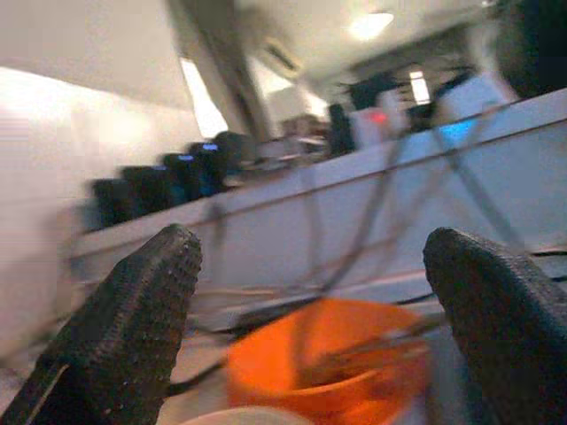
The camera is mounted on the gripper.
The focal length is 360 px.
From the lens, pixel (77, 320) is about 61 millimeters away.
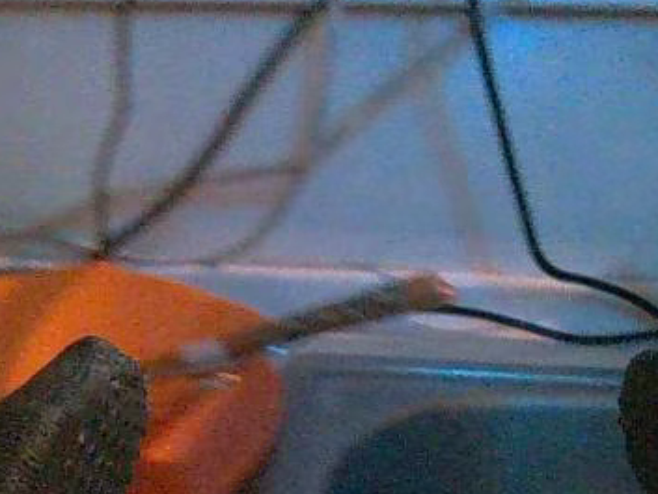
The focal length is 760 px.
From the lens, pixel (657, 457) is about 92 millimeters away.
